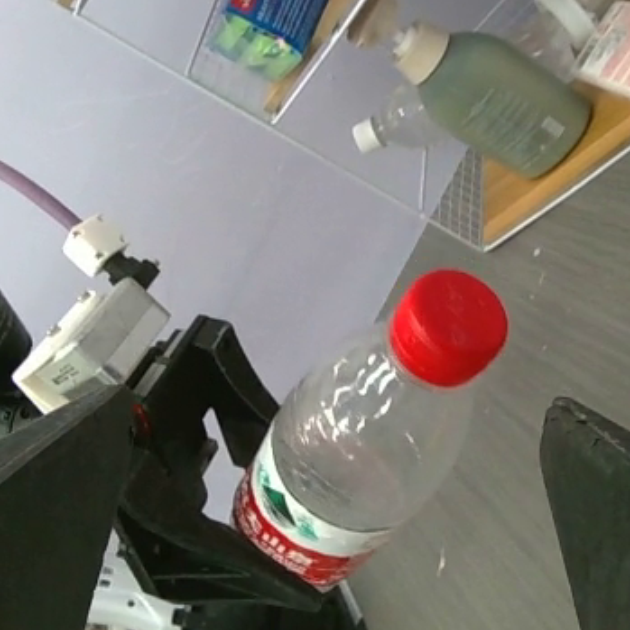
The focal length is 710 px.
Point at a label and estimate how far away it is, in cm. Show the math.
Pixel: (313, 547)
Edges: (248, 477), (356, 567)
Apparent size = sqrt((356 - 248)^2 + (567 - 477)^2) = 141 px
Actual size ≈ 5.9 cm
Depth = focal length * actual size / apparent size = 710 * 5.9 / 141 = 29.7 cm
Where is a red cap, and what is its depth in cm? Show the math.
Pixel: (448, 322)
Edges: (407, 369), (488, 287)
Apparent size = sqrt((488 - 407)^2 + (369 - 287)^2) = 115 px
Actual size ≈ 3.2 cm
Depth = focal length * actual size / apparent size = 710 * 3.2 / 115 = 19.8 cm
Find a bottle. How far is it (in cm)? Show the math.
Pixel: (361, 444)
Edges: (321, 365), (440, 484)
Apparent size = sqrt((440 - 321)^2 + (484 - 365)^2) = 168 px
Actual size ≈ 5.8 cm
Depth = focal length * actual size / apparent size = 710 * 5.8 / 168 = 24.5 cm
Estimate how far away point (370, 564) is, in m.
0.637
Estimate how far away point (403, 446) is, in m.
0.230
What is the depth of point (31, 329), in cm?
79.3
